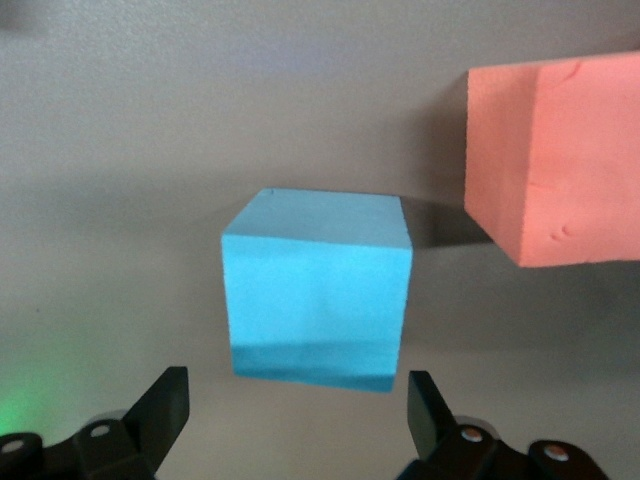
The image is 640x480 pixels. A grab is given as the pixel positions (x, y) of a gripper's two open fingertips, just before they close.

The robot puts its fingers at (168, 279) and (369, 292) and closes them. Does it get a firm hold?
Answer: No

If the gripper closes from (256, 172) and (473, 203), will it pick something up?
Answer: No

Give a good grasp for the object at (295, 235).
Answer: [[218, 268], [420, 285]]

